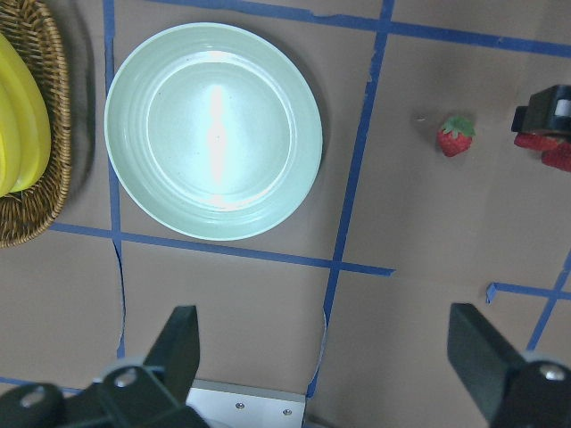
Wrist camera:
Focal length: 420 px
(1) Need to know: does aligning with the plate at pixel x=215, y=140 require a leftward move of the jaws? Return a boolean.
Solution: true
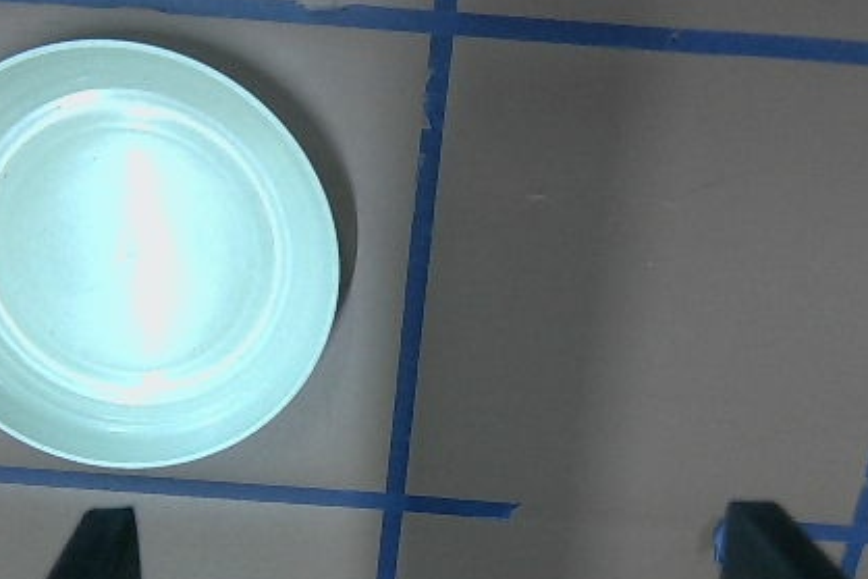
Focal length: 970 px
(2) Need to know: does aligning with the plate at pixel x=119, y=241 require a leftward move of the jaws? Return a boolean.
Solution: true
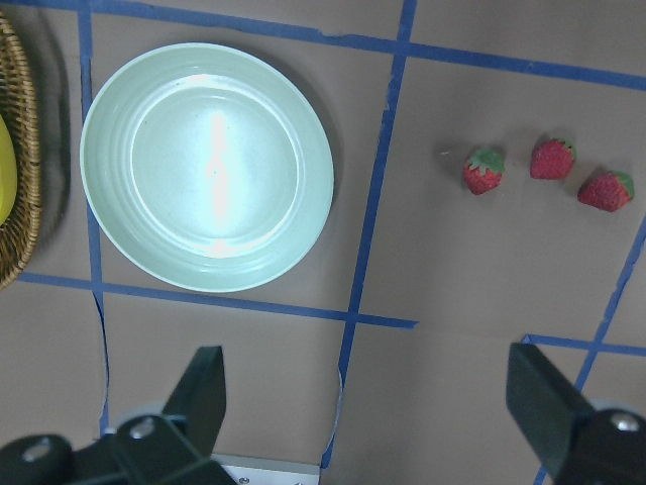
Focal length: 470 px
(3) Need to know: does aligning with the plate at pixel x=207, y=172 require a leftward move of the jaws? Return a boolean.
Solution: true
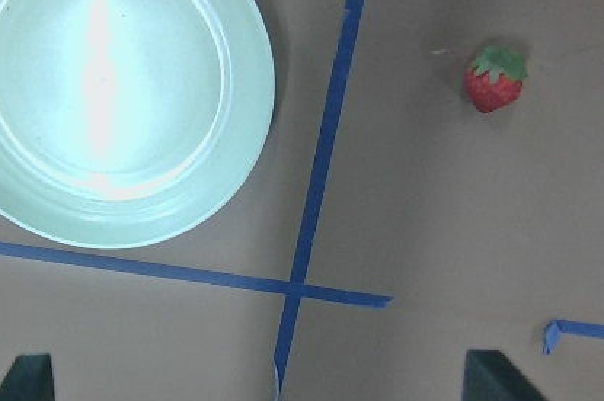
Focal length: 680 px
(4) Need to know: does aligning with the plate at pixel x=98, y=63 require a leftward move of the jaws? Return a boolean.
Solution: true
